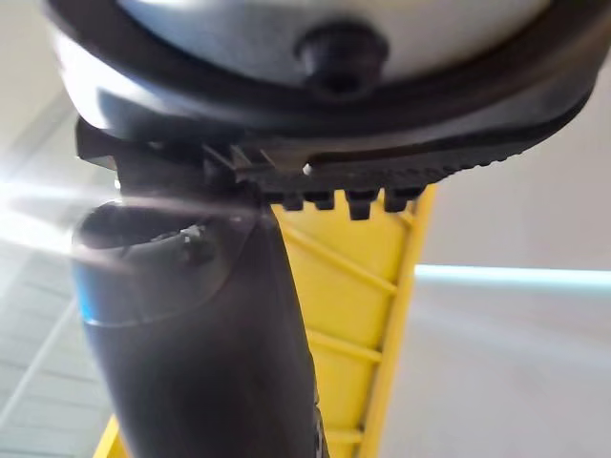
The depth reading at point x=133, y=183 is 2.5 inches.
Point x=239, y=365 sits 2.4 inches from the camera.
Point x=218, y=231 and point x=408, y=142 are 1.7 inches apart.
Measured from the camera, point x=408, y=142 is 2.4 inches away.
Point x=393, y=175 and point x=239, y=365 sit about 2.4 inches from each other.
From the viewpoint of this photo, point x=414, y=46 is 1.9 inches away.
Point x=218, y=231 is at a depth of 2.4 inches.
